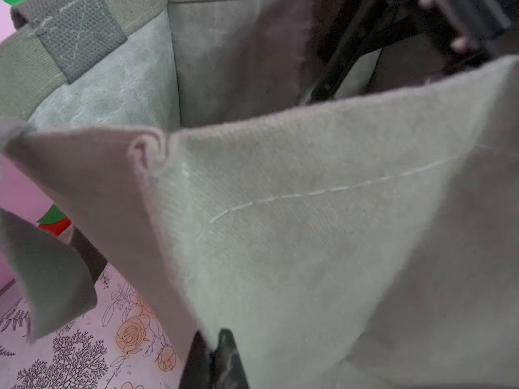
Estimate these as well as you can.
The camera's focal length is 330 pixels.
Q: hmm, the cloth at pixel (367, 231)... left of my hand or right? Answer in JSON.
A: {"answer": "right"}
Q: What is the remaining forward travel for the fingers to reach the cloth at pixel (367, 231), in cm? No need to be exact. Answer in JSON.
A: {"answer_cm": 2}
